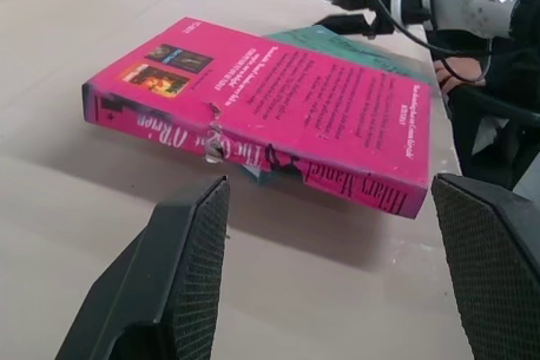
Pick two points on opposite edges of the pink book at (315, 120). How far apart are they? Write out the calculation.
Physical size ≈ 22.1 cm
Endpoints: (116, 62), (428, 154)
Apparent size = √((428 − 116)² + (154 − 62)²) = 325 px
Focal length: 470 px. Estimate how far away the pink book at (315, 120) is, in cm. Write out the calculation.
Distance from the camera = focal length × physical size / apparent size = 470 × 22.1 / 325 = 32.0 cm
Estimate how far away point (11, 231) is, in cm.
25.8
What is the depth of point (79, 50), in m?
0.456
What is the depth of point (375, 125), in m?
0.317
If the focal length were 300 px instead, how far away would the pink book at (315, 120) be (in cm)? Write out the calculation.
Distance from the camera = focal length × physical size / apparent size = 300 × 22.1 / 325 = 20.4 cm
